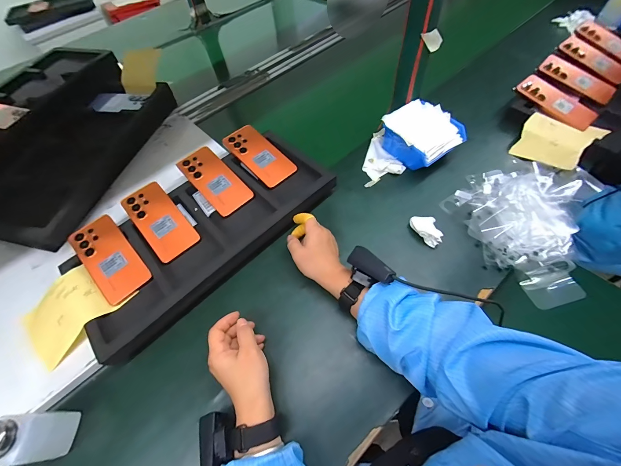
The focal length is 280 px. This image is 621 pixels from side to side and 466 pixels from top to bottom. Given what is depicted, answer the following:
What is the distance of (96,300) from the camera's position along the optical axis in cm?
45.9

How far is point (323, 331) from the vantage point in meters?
0.441

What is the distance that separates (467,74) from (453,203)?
0.525m

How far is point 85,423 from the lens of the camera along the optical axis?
405 millimetres

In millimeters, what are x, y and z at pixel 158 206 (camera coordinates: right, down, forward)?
(-294, -51, 538)

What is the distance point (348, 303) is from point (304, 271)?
0.090 meters

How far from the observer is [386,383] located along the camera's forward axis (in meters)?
0.401

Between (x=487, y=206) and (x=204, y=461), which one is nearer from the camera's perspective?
(x=204, y=461)

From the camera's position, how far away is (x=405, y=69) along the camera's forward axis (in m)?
0.556

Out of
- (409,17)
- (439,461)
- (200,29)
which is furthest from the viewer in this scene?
(200,29)

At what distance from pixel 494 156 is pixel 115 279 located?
769 millimetres

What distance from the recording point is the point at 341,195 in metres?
0.585

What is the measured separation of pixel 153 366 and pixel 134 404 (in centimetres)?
5.2

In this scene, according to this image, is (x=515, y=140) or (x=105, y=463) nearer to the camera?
(x=105, y=463)

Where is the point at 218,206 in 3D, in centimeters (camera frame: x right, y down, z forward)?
(-17.8, -5.1, 54.1)

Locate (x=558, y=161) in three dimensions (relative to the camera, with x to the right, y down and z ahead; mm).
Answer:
(500, -145, 562)

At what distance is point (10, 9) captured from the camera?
1.652 meters

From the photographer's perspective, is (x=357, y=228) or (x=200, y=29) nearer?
(x=357, y=228)

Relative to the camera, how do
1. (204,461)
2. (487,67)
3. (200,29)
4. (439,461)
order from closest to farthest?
(439,461)
(204,461)
(487,67)
(200,29)

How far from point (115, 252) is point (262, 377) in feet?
1.151

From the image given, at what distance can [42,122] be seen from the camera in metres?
0.671

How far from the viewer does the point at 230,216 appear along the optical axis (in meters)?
0.542

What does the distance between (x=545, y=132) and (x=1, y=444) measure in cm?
99.3
